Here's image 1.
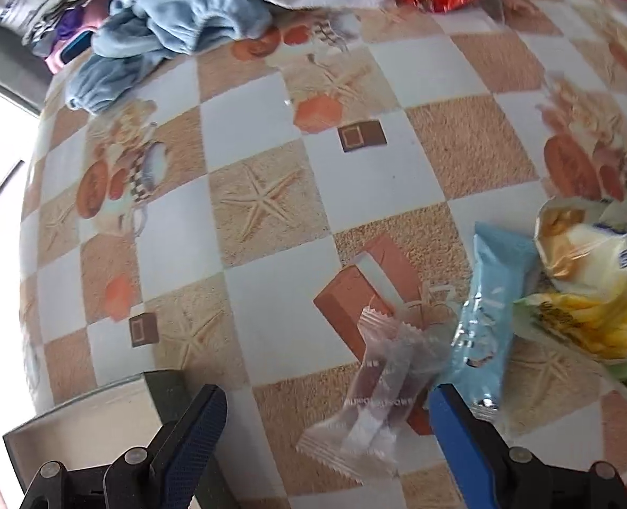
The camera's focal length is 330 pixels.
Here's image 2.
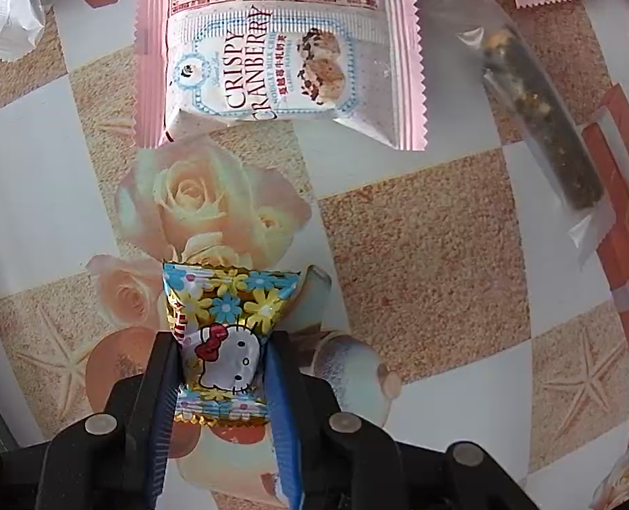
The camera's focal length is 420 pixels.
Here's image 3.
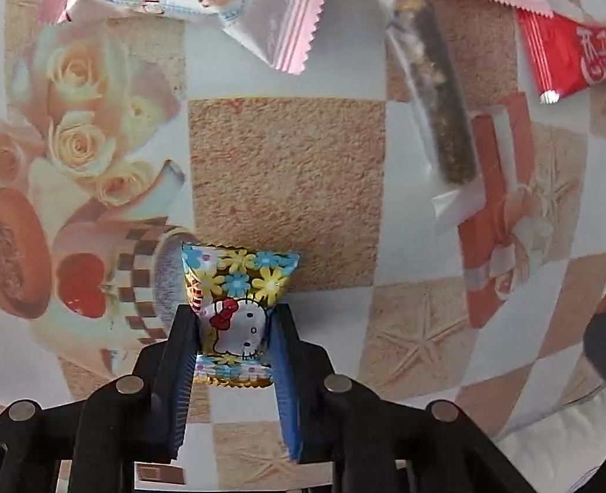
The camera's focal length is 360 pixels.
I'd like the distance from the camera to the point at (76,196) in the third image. About 3.7 inches.
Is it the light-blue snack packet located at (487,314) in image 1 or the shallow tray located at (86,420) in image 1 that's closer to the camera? The closer one is the light-blue snack packet.
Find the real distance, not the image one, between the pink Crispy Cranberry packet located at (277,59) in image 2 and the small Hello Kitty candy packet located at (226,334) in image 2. I'd say 2.9 inches.
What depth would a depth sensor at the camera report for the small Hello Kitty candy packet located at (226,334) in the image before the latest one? Estimated at 4.3 inches.
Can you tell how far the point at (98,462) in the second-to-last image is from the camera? It's 2.5 inches away.
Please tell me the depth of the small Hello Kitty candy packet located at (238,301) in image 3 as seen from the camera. It's 4.2 inches away.
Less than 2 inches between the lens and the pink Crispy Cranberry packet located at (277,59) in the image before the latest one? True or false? False
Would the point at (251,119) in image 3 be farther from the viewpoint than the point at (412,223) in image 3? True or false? False
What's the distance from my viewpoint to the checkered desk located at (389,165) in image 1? 6.7 inches from the camera.
